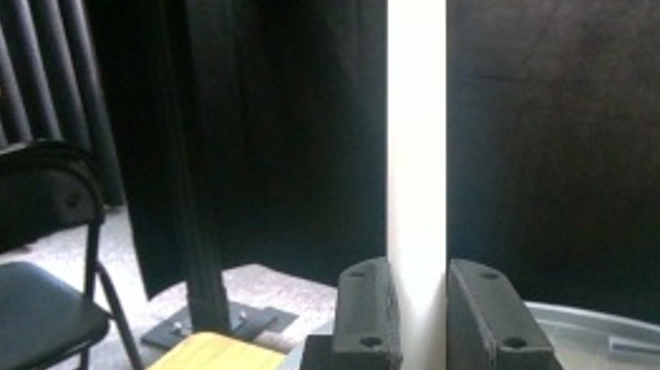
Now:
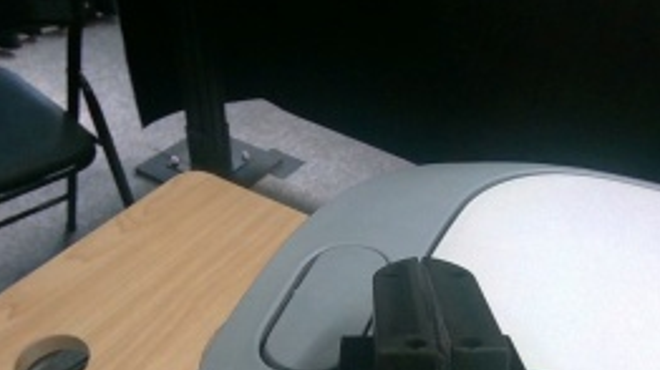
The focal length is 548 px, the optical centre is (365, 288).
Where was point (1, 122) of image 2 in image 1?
[26, 308]
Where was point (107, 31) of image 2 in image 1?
[113, 219]
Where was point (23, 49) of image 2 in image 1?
[39, 242]
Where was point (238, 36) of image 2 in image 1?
[231, 213]
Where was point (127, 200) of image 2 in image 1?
[137, 366]
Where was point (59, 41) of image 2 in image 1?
[71, 233]
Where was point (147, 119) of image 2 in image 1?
[151, 293]
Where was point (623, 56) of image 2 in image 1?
[563, 195]
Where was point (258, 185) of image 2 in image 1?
[257, 339]
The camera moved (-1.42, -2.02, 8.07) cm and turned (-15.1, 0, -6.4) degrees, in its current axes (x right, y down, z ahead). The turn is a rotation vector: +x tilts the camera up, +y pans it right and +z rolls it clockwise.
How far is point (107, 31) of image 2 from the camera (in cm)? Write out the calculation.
In image 1: (113, 219)
Lens distortion: small
Corrected for the turn = (113, 219) rotated by (15.1, 0, 6.4) degrees = (111, 33)
Parallax in x = 111 - 107 = 4 px, too small to triangulate
Depth by eye ≈ 213.3 cm
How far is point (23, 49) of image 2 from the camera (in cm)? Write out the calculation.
In image 1: (39, 242)
Lens distortion: small
Corrected for the turn = (39, 242) rotated by (15.1, 0, 6.4) degrees = (32, 50)
Parallax in x = 32 - 23 = 9 px, too small to triangulate
Depth by eye ≈ 198.1 cm
